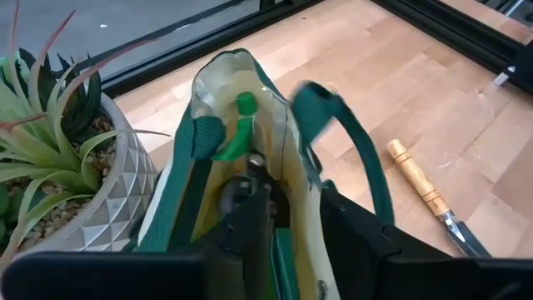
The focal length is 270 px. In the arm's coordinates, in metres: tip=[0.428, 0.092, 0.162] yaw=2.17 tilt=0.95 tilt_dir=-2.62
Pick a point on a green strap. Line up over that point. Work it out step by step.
Green strap: at (313, 111)
Where the gripper would land: (259, 275)
Error right in the image ≈ 0.014 m
Error up in the image ≈ 0.054 m
Image right, in the arm's axes = (cos(yaw), sin(yaw)) = (cos(2.17), sin(2.17)) = (-0.564, 0.826)
Image up, in the arm's axes = (-sin(yaw), cos(yaw)) = (-0.826, -0.564)
Move = error right × image right + error up × image up = 0.014 × (-0.564, 0.826) + 0.054 × (-0.826, -0.564) = (-0.052, -0.019) m
New position = tip + move = (0.428, 0.092) + (-0.052, -0.019) = (0.376, 0.073) m
Length of the move = √((-0.052)² + (-0.019)²) = 0.055 m
Lined up to begin with (within 0.02 m)? 0.055 ≥ 0.02, so no
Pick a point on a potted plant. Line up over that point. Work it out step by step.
Potted plant: at (57, 158)
Where the gripper would land: (259, 275)
Error right in the image ≈ -0.110 m
Error up in the image ≈ 0.023 m
Image right, in the arm's axes = (cos(yaw), sin(yaw)) = (cos(2.17), sin(2.17)) = (-0.564, 0.826)
Image up, in the arm's axes = (-sin(yaw), cos(yaw)) = (-0.826, -0.564)
Move = error right × image right + error up × image up = -0.110 × (-0.564, 0.826) + 0.023 × (-0.826, -0.564) = (0.043, -0.104) m
New position = tip + move = (0.428, 0.092) + (0.043, -0.104) = (0.471, -0.012) m
Length of the move = √(0.043² + (-0.104)²) = 0.113 m
Lined up to begin with (within 0.02 m)? 0.113 ≥ 0.02, so no
